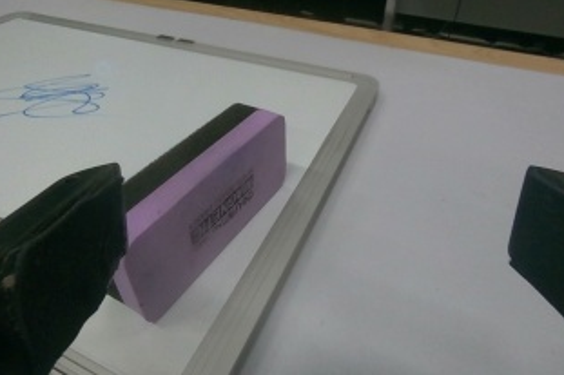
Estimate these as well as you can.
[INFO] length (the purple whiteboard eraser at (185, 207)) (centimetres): 10.8
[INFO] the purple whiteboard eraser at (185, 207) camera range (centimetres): 16.1
